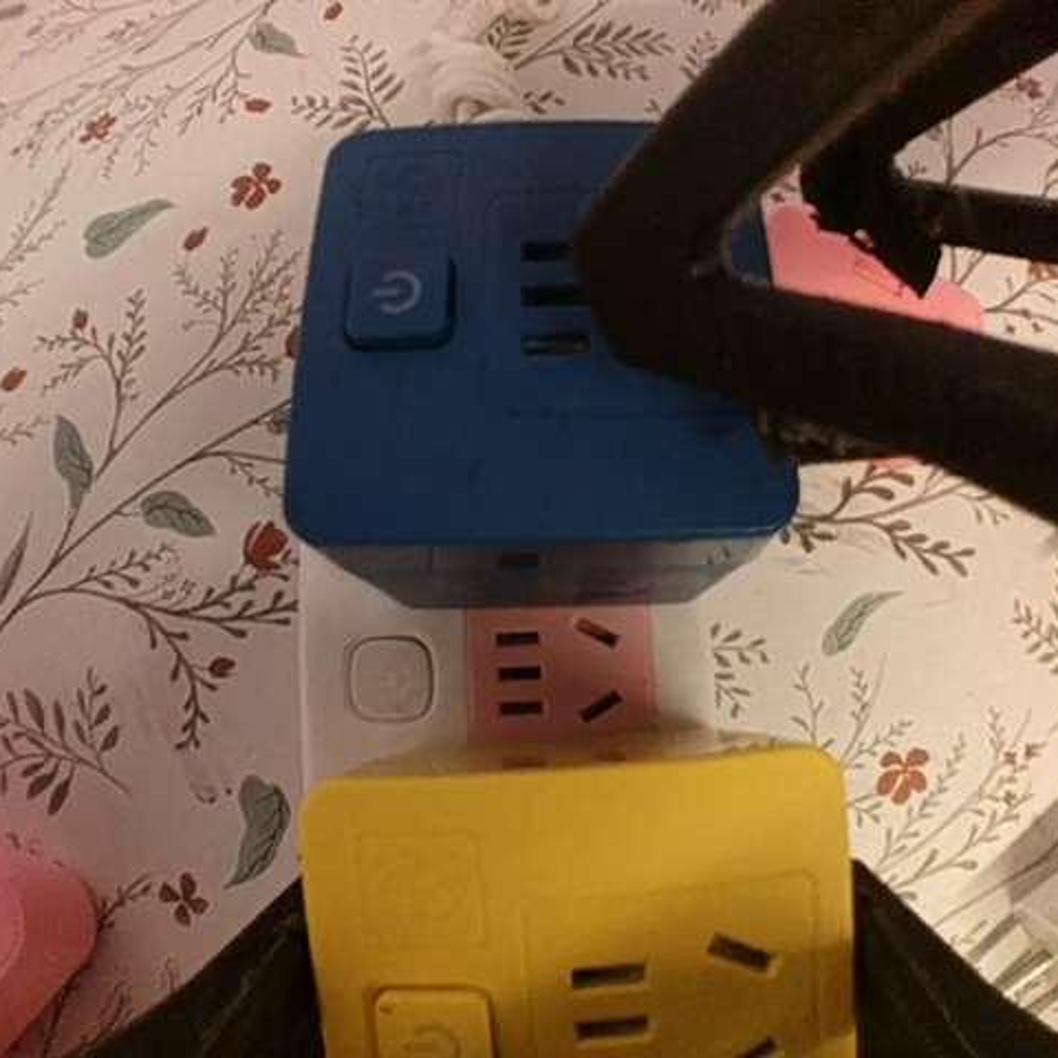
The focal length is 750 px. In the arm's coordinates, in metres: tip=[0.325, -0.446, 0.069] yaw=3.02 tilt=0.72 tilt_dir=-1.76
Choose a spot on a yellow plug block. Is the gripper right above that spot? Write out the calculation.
Yellow plug block: pixel (638, 893)
Going straight down, the gripper lands at: (587, 899)
Error right in the image ≈ 0.004 m
Error up in the image ≈ 0.007 m
Image right, in the arm's axes = (cos(yaw), sin(yaw)) = (cos(3.02), sin(3.02)) = (-0.993, 0.121)
Image up, in the arm's axes = (-sin(yaw), cos(yaw)) = (-0.121, -0.993)
Move = error right × image right + error up × image up = 0.004 × (-0.993, 0.121) + 0.007 × (-0.121, -0.993) = (-0.005, -0.006) m
New position = tip + move = (0.325, -0.446) + (-0.005, -0.006) = (0.320, -0.452) m
Length of the move = √((-0.005)² + (-0.006)²) = 0.008 m
Lined up (within 0.02 m)? 0.008 < 0.02, so yes
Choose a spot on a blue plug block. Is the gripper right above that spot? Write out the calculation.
Blue plug block: pixel (481, 461)
Going straight down, the gripper lands at: (587, 899)
Error right in the image ≈ -0.012 m
Error up in the image ≈ 0.052 m
Image right, in the arm's axes = (cos(yaw), sin(yaw)) = (cos(3.02), sin(3.02)) = (-0.993, 0.121)
Image up, in the arm's axes = (-sin(yaw), cos(yaw)) = (-0.121, -0.993)
Move = error right × image right + error up × image up = -0.012 × (-0.993, 0.121) + 0.052 × (-0.121, -0.993) = (0.006, -0.053) m
New position = tip + move = (0.325, -0.446) + (0.006, -0.053) = (0.331, -0.499) m
Length of the move = √(0.006² + (-0.053)²) = 0.053 m
Lined up (within 0.02 m)? 0.053 ≥ 0.02, so no
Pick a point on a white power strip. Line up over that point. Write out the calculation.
White power strip: pixel (386, 682)
Going straight down, the gripper lands at: (587, 899)
Error right in the image ≈ -0.034 m
Error up in the image ≈ 0.032 m
Image right, in the arm's axes = (cos(yaw), sin(yaw)) = (cos(3.02), sin(3.02)) = (-0.993, 0.121)
Image up, in the arm's axes = (-sin(yaw), cos(yaw)) = (-0.121, -0.993)
Move = error right × image right + error up × image up = -0.034 × (-0.993, 0.121) + 0.032 × (-0.121, -0.993) = (0.030, -0.036) m
New position = tip + move = (0.325, -0.446) + (0.030, -0.036) = (0.355, -0.482) m
Length of the move = √(0.030² + (-0.036)²) = 0.047 m
Already lined up (within 0.02 m)? 0.047 ≥ 0.02, so no
